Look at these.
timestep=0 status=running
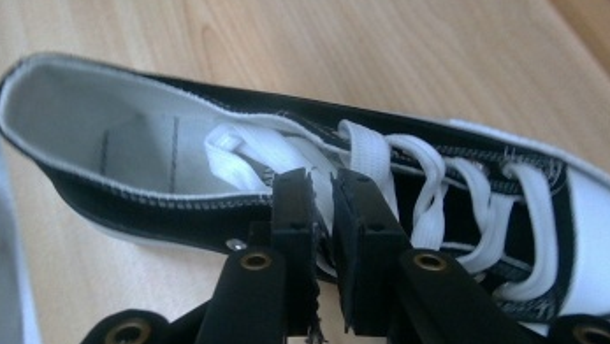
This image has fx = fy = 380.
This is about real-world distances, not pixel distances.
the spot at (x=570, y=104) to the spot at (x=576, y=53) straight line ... 33 mm
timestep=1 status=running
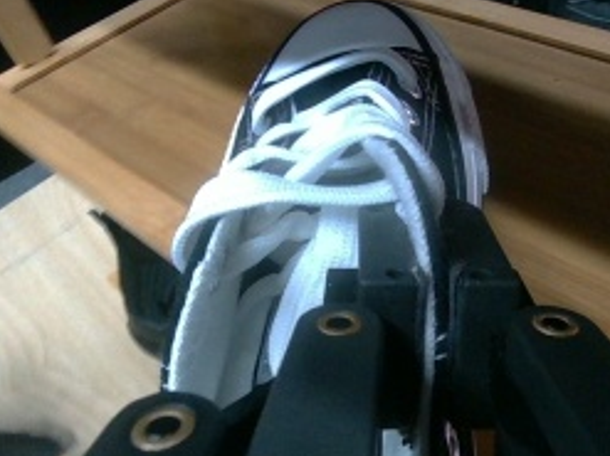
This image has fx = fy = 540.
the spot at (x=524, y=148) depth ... 221 mm
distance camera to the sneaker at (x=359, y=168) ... 116 mm
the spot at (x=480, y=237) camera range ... 90 mm
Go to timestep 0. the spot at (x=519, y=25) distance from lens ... 231 mm
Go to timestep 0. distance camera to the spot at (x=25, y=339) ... 206 mm
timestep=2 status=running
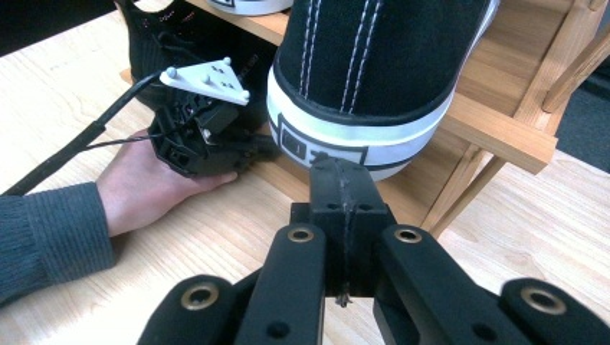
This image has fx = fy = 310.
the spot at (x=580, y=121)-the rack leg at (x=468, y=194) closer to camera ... the rack leg at (x=468, y=194)
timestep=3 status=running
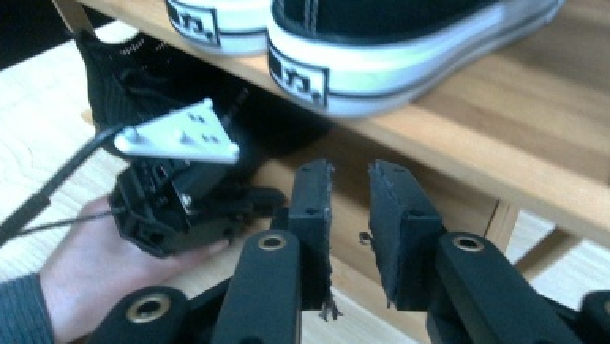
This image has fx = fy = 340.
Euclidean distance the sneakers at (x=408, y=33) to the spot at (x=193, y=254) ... 210 mm
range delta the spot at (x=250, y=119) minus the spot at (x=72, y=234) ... 79 mm
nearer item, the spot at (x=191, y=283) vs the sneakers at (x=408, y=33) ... the sneakers at (x=408, y=33)
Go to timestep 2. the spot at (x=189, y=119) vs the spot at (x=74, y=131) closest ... the spot at (x=189, y=119)
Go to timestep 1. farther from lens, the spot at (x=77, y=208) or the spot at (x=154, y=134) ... the spot at (x=77, y=208)
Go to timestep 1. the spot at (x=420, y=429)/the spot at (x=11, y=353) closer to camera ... the spot at (x=420, y=429)
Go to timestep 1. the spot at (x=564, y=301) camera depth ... 173 mm
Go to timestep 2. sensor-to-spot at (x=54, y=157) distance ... 257 mm
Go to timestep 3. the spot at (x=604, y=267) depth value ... 300 mm
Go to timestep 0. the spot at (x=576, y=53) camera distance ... 226 mm
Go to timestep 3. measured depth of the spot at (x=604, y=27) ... 200 mm
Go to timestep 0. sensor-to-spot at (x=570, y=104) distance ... 216 mm
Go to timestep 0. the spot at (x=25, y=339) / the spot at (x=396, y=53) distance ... 269 mm
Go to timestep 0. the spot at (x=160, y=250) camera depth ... 182 mm
